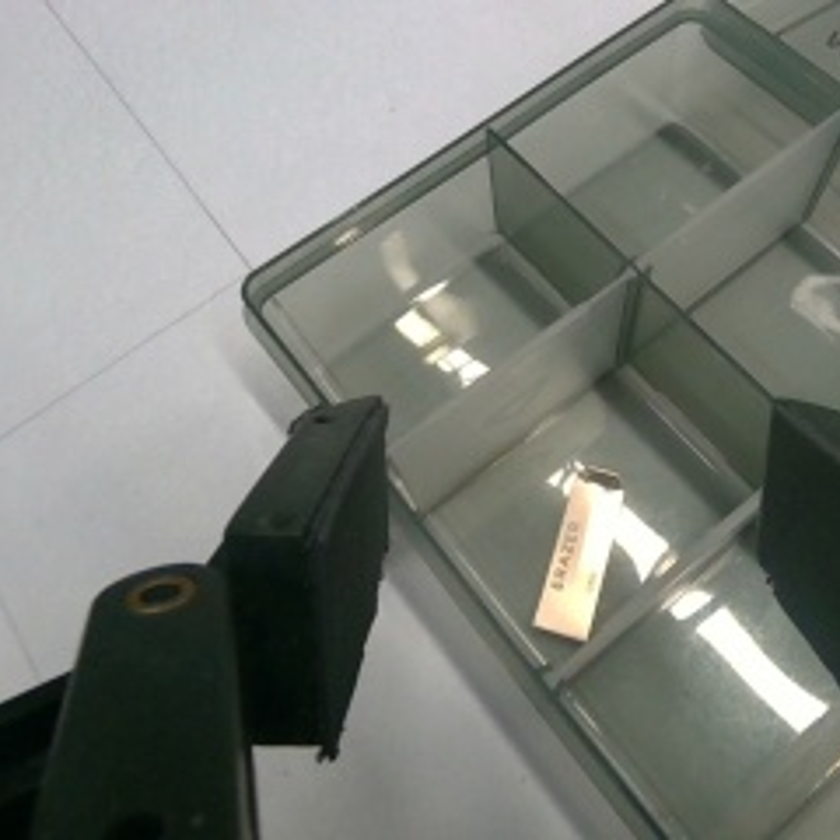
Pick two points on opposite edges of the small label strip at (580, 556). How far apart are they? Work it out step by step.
Actual size ~ 3.7 cm
Edge pixels: (561, 634), (601, 471)
Size in the image = sqrt((601 - 561)**2 + (634 - 471)**2) = 168 px
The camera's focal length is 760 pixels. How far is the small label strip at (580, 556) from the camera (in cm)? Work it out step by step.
Distance from the camera = focal length * actual size / size in the image = 760 * 3.7 / 168 = 16.7 cm
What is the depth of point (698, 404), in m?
0.17
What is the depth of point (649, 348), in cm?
16.8
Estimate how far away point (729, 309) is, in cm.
19.0
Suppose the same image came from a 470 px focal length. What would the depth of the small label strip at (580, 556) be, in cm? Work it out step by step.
Distance from the camera = focal length * actual size / size in the image = 470 * 3.7 / 168 = 10.4 cm
